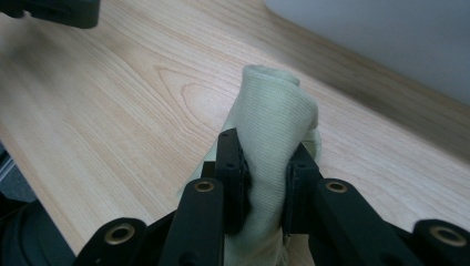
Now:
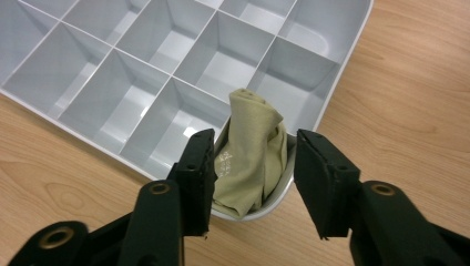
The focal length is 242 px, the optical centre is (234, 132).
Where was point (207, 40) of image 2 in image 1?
out of view
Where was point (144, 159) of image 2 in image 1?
out of view
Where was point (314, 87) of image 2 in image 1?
out of view
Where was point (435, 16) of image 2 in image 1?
out of view
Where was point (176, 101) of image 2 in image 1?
out of view
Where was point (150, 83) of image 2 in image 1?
out of view
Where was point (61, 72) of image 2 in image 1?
out of view
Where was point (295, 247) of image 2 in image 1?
out of view
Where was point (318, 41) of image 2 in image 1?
out of view
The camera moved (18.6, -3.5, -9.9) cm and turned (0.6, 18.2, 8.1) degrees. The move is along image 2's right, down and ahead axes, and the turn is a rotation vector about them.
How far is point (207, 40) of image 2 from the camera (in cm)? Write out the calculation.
In image 1: out of view, so can't triangulate
Estimated depth ≈ 23.7 cm
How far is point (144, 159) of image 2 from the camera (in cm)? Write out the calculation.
In image 1: out of view, so can't triangulate
Estimated depth ≈ 23.0 cm
